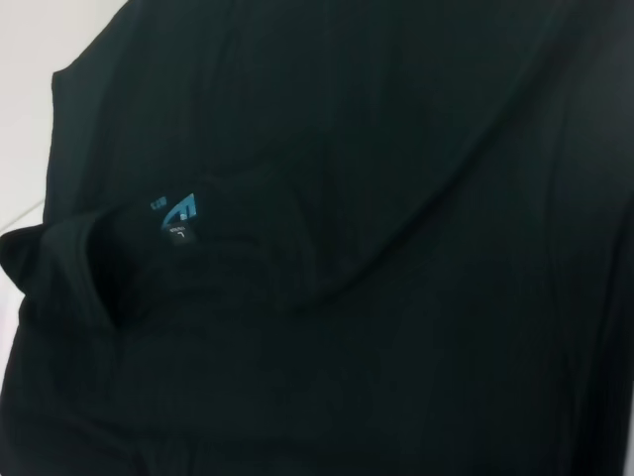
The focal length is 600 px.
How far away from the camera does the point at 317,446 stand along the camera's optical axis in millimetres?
264

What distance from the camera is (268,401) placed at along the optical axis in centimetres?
29.2

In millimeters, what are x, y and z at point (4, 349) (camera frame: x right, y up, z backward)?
(-274, -94, -521)

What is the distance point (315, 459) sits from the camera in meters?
0.26

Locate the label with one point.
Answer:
(176,212)

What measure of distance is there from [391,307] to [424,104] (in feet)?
0.31

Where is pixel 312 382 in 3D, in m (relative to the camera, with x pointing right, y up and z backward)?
(-0.005, -0.065, -0.276)

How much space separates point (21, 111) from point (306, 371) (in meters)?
0.52

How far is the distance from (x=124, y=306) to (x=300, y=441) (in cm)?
17.9

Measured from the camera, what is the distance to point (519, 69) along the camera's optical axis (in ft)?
0.79

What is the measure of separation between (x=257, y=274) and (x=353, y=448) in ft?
0.36

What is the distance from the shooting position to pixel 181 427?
1.087 ft

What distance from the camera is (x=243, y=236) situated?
336mm

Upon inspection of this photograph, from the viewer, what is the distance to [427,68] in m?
0.28

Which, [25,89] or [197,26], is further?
[25,89]

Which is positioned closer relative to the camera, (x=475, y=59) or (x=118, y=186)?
(x=475, y=59)

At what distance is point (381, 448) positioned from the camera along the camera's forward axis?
242mm

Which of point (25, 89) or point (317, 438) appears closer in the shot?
point (317, 438)
